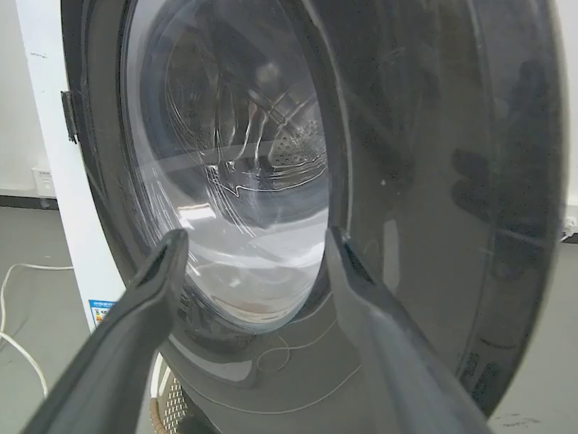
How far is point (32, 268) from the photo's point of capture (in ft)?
2.795

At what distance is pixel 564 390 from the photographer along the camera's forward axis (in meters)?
0.698

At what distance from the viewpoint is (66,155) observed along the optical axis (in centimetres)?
45.1

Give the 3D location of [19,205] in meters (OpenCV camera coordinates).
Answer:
(-0.926, -0.039, 1.106)

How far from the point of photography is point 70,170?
462 millimetres

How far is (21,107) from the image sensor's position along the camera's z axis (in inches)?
37.84

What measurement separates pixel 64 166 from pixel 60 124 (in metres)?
0.060

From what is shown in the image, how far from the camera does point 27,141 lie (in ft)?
3.313

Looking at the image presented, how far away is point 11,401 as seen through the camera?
0.547m

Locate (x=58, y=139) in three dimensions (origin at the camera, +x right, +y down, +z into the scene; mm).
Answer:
(-311, -105, 440)

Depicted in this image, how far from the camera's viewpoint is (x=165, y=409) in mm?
473

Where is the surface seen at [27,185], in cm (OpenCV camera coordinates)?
(-87.0, -10.6, 107.6)

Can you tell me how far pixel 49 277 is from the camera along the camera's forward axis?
0.823 m
